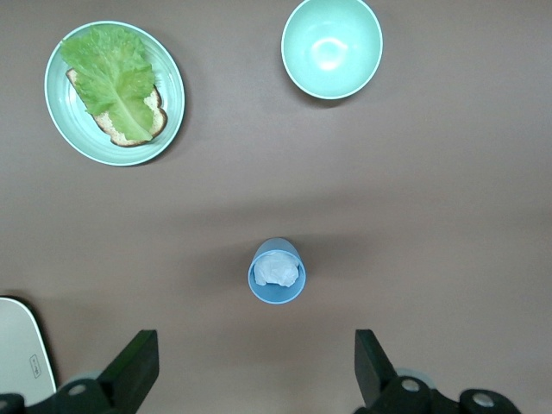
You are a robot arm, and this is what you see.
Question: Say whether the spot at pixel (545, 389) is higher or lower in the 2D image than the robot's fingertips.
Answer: lower

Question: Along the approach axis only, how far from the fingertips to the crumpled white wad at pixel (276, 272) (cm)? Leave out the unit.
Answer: 33.6

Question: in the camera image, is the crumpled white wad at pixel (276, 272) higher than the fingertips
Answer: yes

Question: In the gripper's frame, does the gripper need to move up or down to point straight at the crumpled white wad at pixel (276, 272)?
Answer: down

